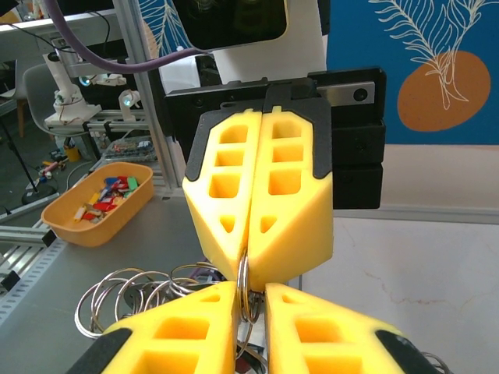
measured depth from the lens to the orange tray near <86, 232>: 612 mm
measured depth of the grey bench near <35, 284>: 586 mm
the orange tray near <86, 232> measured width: 249 mm
